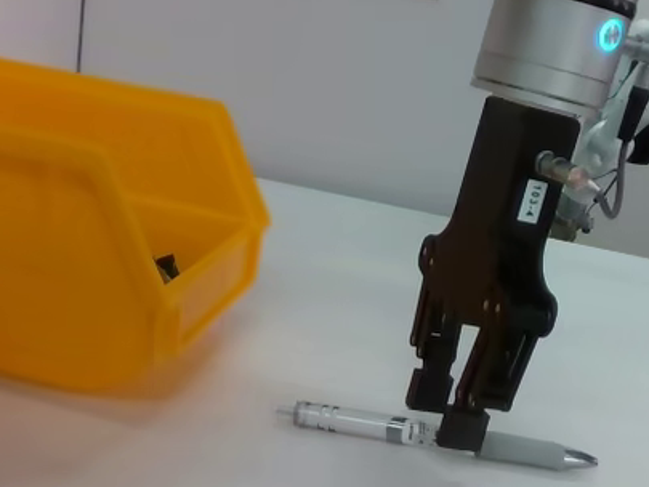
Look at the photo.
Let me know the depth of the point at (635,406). Roughly 0.516 meters.
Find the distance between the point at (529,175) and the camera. Roughly 0.368 meters.
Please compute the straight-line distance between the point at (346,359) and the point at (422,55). Roughly 0.368 meters.
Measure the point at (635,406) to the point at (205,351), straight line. Roughly 0.227 meters.
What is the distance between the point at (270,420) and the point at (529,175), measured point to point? Roughly 0.167 meters.
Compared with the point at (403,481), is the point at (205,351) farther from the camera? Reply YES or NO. YES.
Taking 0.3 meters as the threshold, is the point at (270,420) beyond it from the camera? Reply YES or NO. YES.
